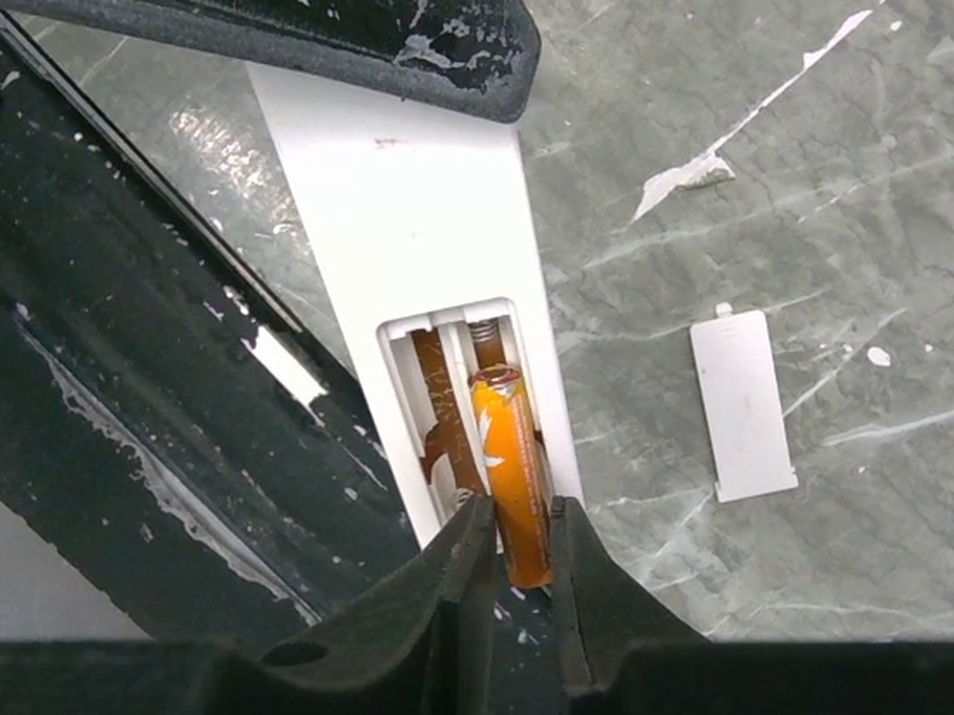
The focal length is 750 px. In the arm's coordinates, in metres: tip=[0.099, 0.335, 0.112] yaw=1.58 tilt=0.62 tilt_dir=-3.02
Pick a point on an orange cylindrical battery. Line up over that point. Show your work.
Orange cylindrical battery: at (509, 452)
Spot straight below the gripper: (560, 392)
Gap right in the picture ~ -0.002 m
Gap up in the picture ~ 0.013 m (measured in the arm's xy plane; from this camera angle, the point appears below the landing spot)
Picture right, in the arm's axes = (cos(yaw), sin(yaw)) = (cos(1.58), sin(1.58)) = (-0.009, 1.000)
Picture up, in the arm's axes = (-sin(yaw), cos(yaw)) = (-1.000, -0.009)
Move = gap right * picture right + gap up * picture up = -0.002 * (-0.009, 1.000) + 0.013 * (-1.000, -0.009) = (-0.013, -0.002) m
Target = tip + move = (0.099, 0.335) + (-0.013, -0.002) = (0.086, 0.333) m
Distance to move = sqrt((-0.013)**2 + (-0.002)**2) = 0.013 m
Lined up before the move (within 0.02 m)? 0.013 < 0.02, so yes
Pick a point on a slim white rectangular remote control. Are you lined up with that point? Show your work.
Slim white rectangular remote control: at (390, 208)
Spot straight below the gripper: (560, 392)
Gap right in the picture ~ -0.016 m
Gap up in the picture ~ 0.057 m
Picture right, in the arm's axes = (cos(yaw), sin(yaw)) = (cos(1.58), sin(1.58)) = (-0.009, 1.000)
Picture up, in the arm's axes = (-sin(yaw), cos(yaw)) = (-1.000, -0.009)
Move = gap right * picture right + gap up * picture up = -0.016 * (-0.009, 1.000) + 0.057 * (-1.000, -0.009) = (-0.057, -0.017) m
Target = tip + move = (0.099, 0.335) + (-0.057, -0.017) = (0.042, 0.318) m
Distance to move = sqrt((-0.057)**2 + (-0.017)**2) = 0.059 m
Lined up (within 0.02 m)? 0.059 >= 0.02, so no
